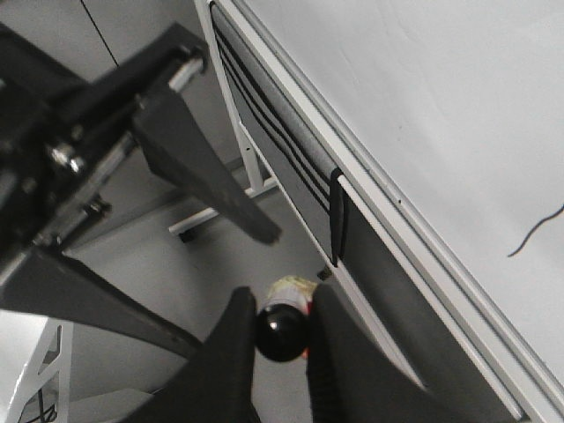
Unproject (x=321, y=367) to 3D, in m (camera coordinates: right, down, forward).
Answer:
(0.007, 0.033, 0.088)

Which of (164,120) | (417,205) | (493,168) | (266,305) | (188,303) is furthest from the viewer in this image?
(188,303)

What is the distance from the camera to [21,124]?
0.445 feet

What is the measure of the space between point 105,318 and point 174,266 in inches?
47.50

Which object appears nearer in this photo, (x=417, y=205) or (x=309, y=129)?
(x=417, y=205)

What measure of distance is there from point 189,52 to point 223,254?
115.8 centimetres

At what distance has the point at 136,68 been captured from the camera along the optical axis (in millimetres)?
169

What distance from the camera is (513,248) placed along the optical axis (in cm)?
26.5

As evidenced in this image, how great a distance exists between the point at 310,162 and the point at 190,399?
1.677 feet

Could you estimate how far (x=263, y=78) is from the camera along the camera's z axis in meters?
0.610

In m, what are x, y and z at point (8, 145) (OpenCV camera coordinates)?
(-0.085, -0.017, 0.133)

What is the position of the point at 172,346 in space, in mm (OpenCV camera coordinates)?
(-39, 50, 149)

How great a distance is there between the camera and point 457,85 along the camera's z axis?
24.4 centimetres

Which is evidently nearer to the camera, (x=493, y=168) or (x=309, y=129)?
(x=493, y=168)

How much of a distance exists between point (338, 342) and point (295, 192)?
2.229 feet

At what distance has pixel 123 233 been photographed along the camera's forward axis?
4.531ft

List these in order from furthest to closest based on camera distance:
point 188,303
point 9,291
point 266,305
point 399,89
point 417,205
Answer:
1. point 188,303
2. point 417,205
3. point 399,89
4. point 9,291
5. point 266,305

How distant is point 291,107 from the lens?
0.566 m

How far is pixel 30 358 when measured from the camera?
458 mm

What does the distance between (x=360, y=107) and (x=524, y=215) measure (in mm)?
167

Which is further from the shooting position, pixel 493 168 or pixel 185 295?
pixel 185 295

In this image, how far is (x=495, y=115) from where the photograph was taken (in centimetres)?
22.7

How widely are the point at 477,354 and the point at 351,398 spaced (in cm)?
37.8
